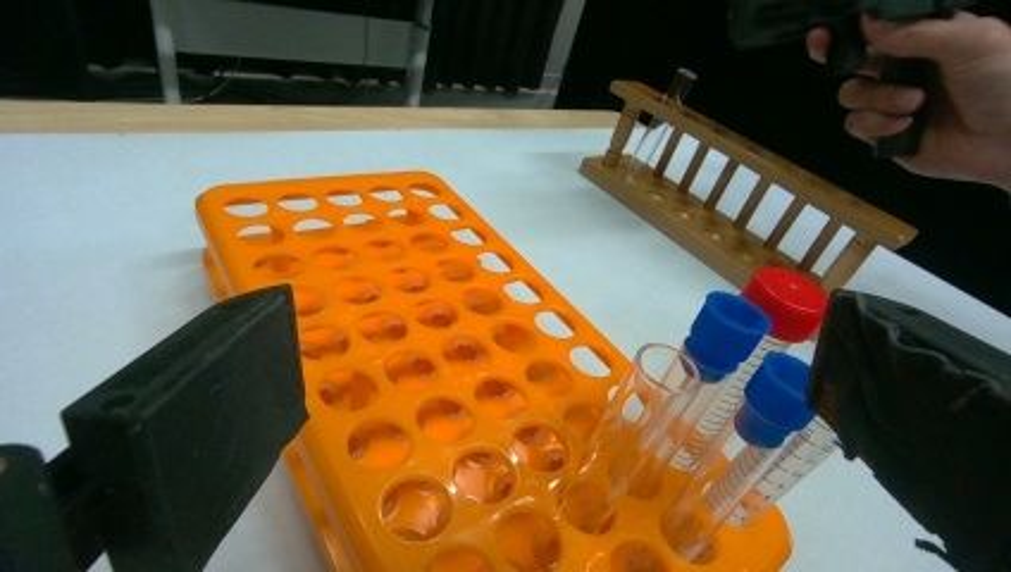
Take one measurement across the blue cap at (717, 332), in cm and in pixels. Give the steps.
True span ≈ 1.5 cm
Opposite edges: (697, 314), (745, 357)
Apparent span = √((745 - 697)² + (357 - 314)²) = 64 px
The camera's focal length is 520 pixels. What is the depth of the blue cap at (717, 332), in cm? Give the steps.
Distance from the camera = focal length · true span / apparent span = 520 · 1.5 / 64 = 12.2 cm
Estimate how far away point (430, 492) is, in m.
0.15
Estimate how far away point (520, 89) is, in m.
2.71
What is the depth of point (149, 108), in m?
0.41
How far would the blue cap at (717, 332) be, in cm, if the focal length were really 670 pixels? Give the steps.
Distance from the camera = focal length · true span / apparent span = 670 · 1.5 / 64 = 15.7 cm
